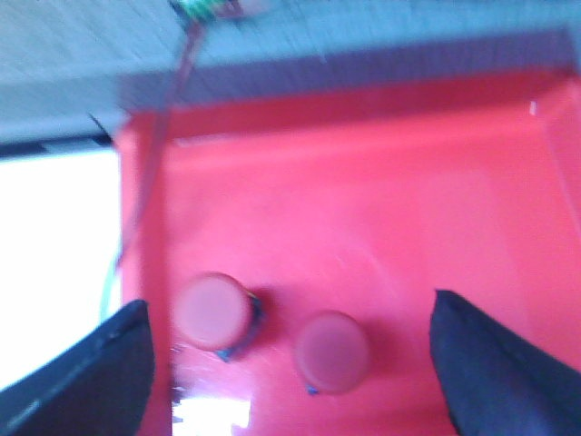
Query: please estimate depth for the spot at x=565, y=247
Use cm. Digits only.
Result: 30.6
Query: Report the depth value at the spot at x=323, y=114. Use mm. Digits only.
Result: 321
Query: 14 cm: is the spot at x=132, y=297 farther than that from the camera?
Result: Yes.
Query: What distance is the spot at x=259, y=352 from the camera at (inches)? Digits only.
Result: 11.2
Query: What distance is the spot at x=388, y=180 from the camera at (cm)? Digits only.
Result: 32.4
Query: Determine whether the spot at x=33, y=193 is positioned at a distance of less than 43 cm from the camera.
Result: Yes.
